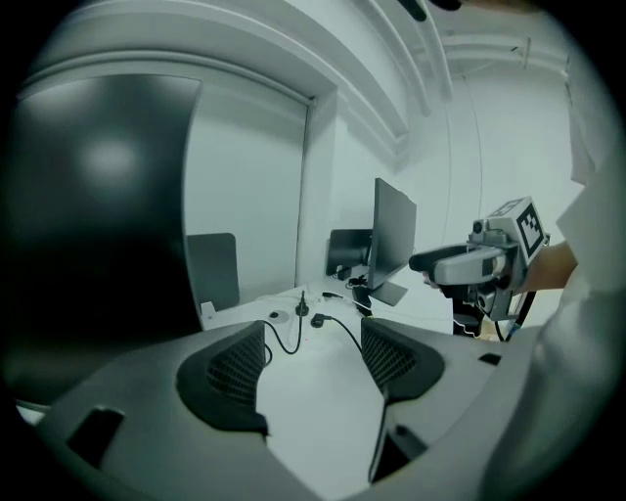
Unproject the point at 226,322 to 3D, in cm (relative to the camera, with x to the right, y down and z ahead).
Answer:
(-25.0, 21.1, 36.3)

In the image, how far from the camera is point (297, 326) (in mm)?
379

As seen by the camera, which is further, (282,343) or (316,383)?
(282,343)

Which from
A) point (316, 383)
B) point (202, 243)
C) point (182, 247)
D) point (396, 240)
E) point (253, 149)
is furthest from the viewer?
point (253, 149)

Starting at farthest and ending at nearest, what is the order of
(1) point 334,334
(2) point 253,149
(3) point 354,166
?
1. (3) point 354,166
2. (2) point 253,149
3. (1) point 334,334

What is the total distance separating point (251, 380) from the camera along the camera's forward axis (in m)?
0.067

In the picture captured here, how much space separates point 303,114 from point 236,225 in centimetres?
75.7

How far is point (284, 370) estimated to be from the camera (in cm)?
25.8

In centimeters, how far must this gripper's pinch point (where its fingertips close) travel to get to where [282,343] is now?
29.5

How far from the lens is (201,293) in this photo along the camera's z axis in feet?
1.121

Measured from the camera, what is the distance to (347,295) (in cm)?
60.2

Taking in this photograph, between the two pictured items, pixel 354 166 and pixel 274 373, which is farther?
pixel 354 166

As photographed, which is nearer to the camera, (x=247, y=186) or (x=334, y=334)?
(x=334, y=334)

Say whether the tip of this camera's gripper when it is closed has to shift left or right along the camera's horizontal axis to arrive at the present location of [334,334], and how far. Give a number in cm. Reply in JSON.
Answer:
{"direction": "right", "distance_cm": 5.0}

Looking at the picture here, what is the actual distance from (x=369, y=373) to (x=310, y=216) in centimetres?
73.1

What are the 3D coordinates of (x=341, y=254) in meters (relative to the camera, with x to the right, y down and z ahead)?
(0.152, 0.031, 0.775)

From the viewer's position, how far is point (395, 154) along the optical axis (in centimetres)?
126.1

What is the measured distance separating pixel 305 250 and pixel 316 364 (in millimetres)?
642

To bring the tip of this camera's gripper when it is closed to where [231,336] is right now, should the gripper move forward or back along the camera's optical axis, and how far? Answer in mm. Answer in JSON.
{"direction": "back", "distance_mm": 49}

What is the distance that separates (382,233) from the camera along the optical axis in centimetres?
41.7

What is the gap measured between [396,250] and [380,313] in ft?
0.812

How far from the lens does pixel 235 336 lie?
0.062 meters

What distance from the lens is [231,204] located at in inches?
22.91

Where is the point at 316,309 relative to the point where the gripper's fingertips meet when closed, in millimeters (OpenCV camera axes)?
(2, 137, 333)

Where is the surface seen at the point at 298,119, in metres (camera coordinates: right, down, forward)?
(-0.084, -0.747, 0.688)

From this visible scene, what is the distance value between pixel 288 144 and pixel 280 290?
0.841m

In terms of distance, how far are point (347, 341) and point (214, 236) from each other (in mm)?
449
